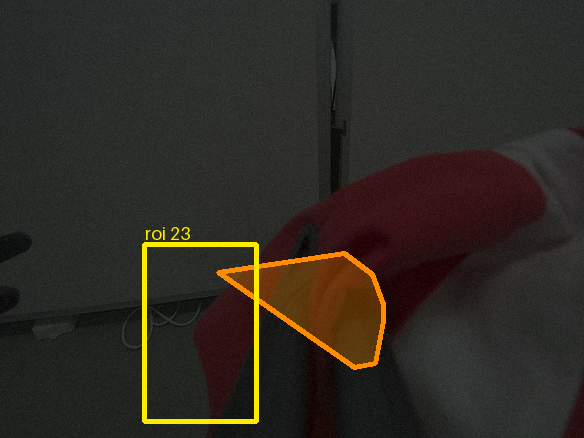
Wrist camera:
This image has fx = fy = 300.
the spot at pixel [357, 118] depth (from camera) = 686 mm
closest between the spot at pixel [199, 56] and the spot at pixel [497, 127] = the spot at pixel [199, 56]
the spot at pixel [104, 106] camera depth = 626 mm
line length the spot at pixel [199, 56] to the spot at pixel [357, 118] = 356 mm
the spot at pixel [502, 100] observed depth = 697 mm
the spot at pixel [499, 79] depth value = 674 mm
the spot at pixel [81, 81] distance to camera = 604 mm
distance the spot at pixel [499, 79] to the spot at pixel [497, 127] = 120 mm
